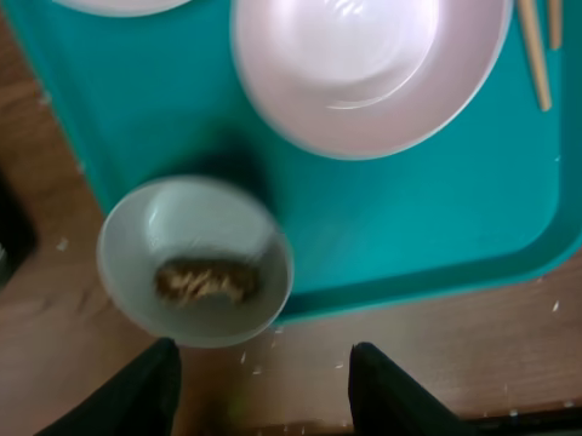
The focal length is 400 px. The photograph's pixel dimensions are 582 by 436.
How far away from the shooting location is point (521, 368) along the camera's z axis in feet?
1.07

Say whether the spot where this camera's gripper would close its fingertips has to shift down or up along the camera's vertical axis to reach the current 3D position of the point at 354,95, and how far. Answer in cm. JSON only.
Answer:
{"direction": "up", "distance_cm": 10.5}

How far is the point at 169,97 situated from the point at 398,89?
13.6 cm

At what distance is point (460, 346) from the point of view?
0.32 metres

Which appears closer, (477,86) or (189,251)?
(477,86)

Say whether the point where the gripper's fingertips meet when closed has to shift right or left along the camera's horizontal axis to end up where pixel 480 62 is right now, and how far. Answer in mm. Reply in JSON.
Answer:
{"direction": "right", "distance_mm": 94}

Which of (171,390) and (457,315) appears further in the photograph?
(457,315)

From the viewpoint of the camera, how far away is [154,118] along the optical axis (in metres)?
0.24

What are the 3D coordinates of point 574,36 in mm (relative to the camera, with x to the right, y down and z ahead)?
(148, -95, 214)

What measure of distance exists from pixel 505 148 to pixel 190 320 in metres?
0.23

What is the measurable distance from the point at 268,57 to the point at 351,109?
5.6 centimetres

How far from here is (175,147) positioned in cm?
25.3

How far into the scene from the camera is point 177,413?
367 millimetres

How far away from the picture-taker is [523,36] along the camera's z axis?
0.22 meters

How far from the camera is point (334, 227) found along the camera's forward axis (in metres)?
0.27

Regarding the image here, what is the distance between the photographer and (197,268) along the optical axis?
273mm

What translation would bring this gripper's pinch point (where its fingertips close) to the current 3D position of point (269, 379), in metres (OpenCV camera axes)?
(-0.012, 0.107, 0.248)

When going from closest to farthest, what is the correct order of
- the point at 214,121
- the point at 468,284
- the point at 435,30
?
the point at 435,30, the point at 214,121, the point at 468,284

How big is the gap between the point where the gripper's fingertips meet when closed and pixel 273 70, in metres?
0.15

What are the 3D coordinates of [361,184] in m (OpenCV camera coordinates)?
(0.046, -0.022, 0.260)

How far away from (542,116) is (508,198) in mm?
52

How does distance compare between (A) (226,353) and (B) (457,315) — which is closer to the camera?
(B) (457,315)

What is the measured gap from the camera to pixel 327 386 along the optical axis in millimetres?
343

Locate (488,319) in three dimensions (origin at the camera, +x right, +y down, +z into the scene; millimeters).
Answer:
(148, 77, 306)

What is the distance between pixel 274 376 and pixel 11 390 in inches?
10.45

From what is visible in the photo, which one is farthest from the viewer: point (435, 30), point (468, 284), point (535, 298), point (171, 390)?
point (535, 298)

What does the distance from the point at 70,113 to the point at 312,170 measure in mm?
156
